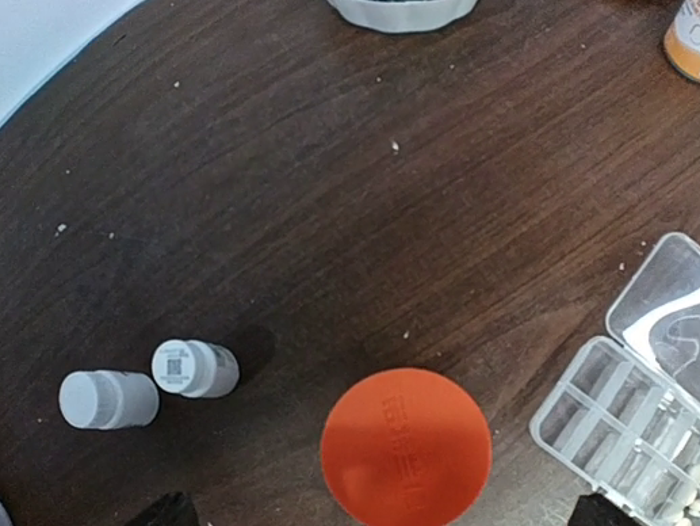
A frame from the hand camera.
the orange-capped bottle near (405, 450) range from camera: 12.5 cm
point (354, 33) range from camera: 30.2 cm
the box near (612, 420) range from camera: 20.0 cm
point (287, 286) range from camera: 25.8 cm
point (218, 114) range from camera: 30.1 cm
point (238, 46) range from camera: 31.6 cm
